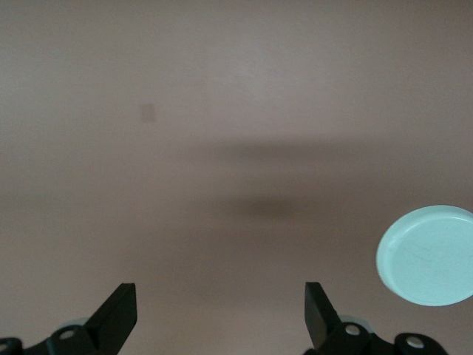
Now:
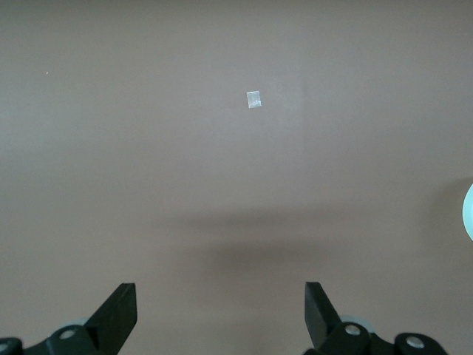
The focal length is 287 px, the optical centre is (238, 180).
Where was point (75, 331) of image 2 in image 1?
on the gripper
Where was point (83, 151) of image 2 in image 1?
out of view
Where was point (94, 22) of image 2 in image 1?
out of view
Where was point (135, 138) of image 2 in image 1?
[20, 150]
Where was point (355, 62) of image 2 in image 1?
[260, 78]
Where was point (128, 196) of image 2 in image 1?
[20, 210]
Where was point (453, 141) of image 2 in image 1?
[368, 178]
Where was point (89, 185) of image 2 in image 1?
out of view
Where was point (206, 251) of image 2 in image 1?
[106, 270]
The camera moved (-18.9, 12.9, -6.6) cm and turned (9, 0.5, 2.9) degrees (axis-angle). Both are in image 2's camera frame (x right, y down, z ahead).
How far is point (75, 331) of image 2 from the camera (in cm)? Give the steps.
In image 1: it moves with the camera, so can't triangulate
Estimated depth: about 10.5 cm
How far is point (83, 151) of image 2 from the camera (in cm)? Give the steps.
In image 1: out of view, so can't triangulate
Estimated depth: about 58.5 cm
